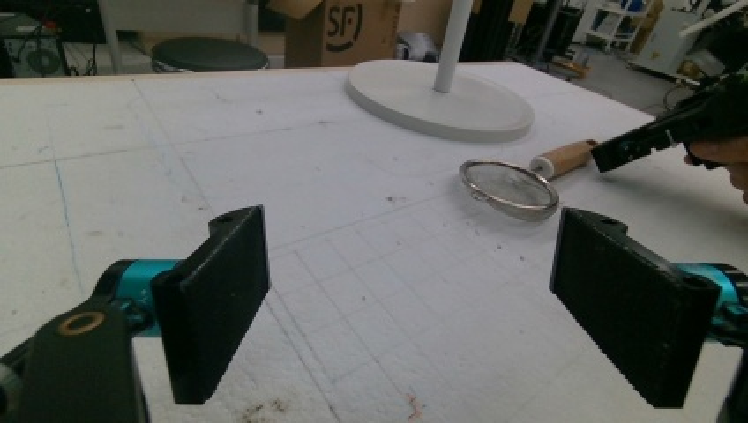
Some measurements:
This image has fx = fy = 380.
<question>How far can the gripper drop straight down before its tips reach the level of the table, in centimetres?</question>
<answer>~7.0 cm</answer>
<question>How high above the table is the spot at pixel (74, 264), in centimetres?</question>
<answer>~0.0 cm</answer>
